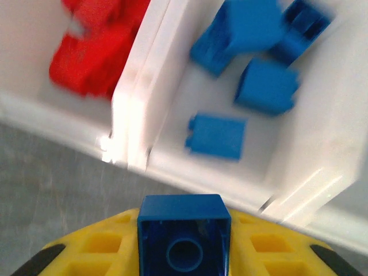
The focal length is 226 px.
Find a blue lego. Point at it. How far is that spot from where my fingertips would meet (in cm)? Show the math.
Where the fingertips would meet: at (187, 220), depth ≈ 9.3 cm
Blue lego: at (184, 236), depth ≈ 7.9 cm
Forward = object depth − fingertip depth = 7.9 − 9.3 = -1.4 cm
Right of the fingertips ≈ -0.1 cm
Down from the fingertips ≈ 0.0 cm
Total distance = √(forward² + right² + down²) = √((-1.4)² + (-0.1)² + 0.0²) = 1.4 cm
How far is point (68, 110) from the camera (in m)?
0.205
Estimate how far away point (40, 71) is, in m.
0.199
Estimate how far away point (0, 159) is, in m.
0.205
